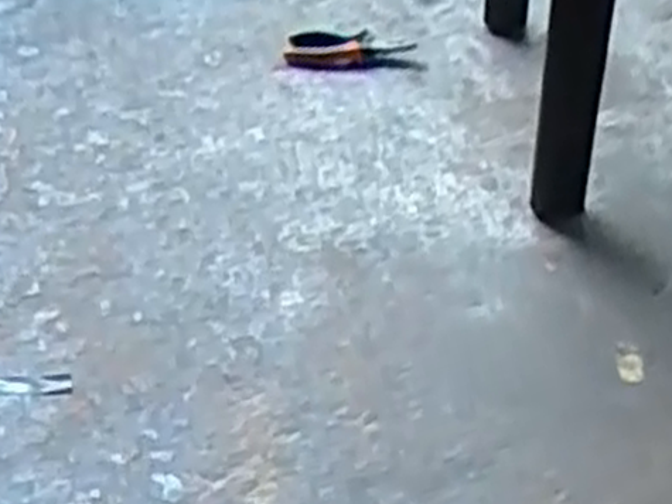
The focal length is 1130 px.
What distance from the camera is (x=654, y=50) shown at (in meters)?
1.361

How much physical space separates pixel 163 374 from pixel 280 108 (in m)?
0.426

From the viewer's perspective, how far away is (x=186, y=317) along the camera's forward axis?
1074 mm

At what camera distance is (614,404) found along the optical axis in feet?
3.177

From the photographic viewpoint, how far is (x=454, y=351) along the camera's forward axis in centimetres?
102.0

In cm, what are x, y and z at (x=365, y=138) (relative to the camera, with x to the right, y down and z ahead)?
(3.3, -12.6, 124.5)

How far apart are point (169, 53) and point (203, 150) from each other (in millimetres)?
211

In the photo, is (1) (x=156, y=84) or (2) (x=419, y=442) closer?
(2) (x=419, y=442)

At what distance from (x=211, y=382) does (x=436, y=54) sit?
56.8 centimetres

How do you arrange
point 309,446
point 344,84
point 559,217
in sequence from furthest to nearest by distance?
point 344,84 → point 559,217 → point 309,446

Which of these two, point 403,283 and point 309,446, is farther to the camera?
point 403,283

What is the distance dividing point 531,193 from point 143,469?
0.493m

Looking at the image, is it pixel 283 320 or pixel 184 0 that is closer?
pixel 283 320

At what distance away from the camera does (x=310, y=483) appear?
92.4 centimetres

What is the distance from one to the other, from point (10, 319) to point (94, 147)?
0.868ft

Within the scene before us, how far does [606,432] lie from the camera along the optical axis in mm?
946

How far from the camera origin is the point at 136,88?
1374 mm

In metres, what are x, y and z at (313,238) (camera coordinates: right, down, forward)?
(-0.023, -0.014, 1.140)

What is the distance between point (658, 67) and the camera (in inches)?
52.42

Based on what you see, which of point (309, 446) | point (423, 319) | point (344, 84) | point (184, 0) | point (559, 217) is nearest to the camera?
point (309, 446)

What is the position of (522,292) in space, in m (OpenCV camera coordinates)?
(0.177, 0.038, 1.073)

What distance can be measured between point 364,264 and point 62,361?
0.998 feet

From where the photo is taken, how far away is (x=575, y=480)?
916mm
